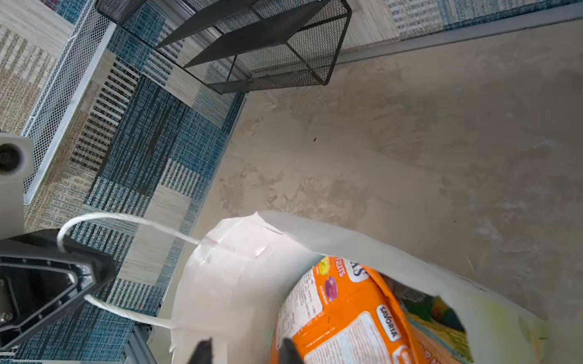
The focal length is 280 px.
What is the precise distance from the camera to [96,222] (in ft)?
2.00

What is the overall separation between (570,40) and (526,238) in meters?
0.22

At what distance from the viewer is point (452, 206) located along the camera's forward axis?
373 millimetres

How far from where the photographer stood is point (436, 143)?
0.42m

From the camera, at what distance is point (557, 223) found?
31.6 centimetres

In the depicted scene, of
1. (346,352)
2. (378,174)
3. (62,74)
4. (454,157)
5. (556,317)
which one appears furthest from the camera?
(62,74)

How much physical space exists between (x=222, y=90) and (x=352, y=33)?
0.29 meters

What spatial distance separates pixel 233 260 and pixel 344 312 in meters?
0.09

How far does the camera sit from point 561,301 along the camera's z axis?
0.962ft

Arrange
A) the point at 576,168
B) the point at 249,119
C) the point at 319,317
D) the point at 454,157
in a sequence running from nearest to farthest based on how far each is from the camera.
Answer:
the point at 319,317 < the point at 576,168 < the point at 454,157 < the point at 249,119

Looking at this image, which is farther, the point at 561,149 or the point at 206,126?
the point at 206,126

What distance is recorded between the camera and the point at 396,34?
21.04 inches

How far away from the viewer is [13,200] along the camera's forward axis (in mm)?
189

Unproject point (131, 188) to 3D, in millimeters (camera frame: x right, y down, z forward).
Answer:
(-404, 15, 656)

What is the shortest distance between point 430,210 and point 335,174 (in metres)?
0.16

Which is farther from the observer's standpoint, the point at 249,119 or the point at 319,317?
the point at 249,119

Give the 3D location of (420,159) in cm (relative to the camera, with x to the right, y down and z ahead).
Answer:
(16.9, -2.6, 41.9)

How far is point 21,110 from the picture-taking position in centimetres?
48.5

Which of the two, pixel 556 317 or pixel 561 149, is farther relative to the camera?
pixel 561 149

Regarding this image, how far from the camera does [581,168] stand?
32.3cm

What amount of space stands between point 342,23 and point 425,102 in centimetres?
17.7

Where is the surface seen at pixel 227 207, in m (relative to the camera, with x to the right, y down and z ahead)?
(-0.151, 0.057, 0.641)

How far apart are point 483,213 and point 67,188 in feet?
2.42
